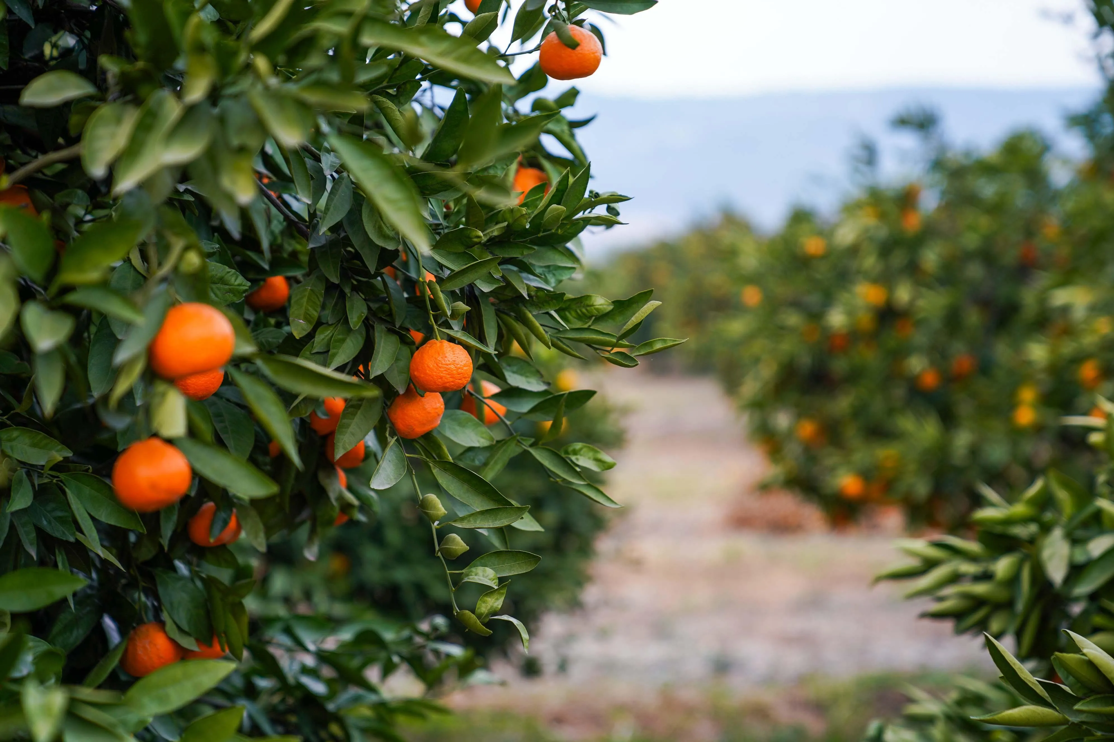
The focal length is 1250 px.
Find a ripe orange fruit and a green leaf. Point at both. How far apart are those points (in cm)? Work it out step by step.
Ripe orange fruit: pixel (192, 340), depth ≈ 85.1 cm
Green leaf: pixel (436, 50), depth ≈ 89.0 cm
Difference in the image plane ≈ 26.4 cm
Depth difference = 89.0 − 85.1 = 3.9 cm
Distance = √(difference in the image plane² + depth difference²) = √(26.4² + 3.9²) = 26.7 cm
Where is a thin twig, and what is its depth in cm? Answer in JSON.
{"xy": [45, 163], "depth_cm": 89.9}
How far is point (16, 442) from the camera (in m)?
1.046
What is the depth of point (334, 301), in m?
1.131
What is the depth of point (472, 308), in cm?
117.2
